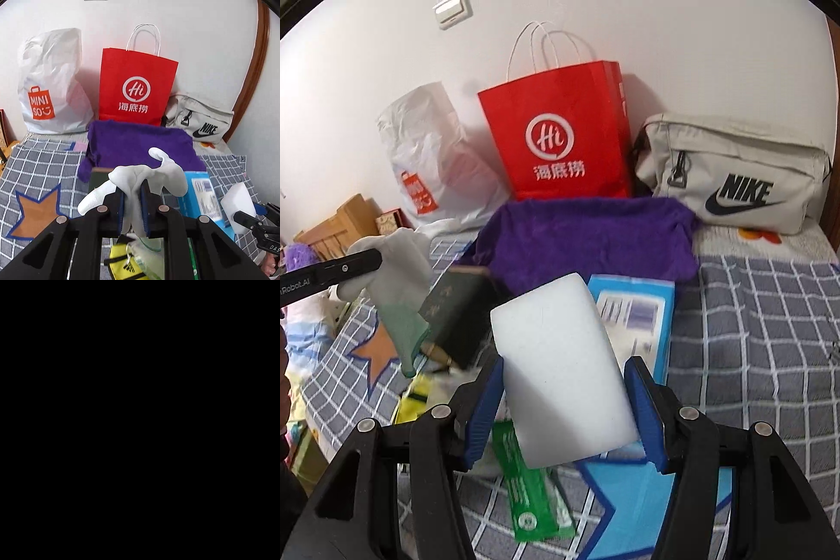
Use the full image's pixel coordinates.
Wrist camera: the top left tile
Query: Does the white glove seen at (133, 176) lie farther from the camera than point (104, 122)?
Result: No.
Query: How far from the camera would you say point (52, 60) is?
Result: 8.7 in.
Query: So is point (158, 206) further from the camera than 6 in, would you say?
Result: No.
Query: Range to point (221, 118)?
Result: 19.7 in.
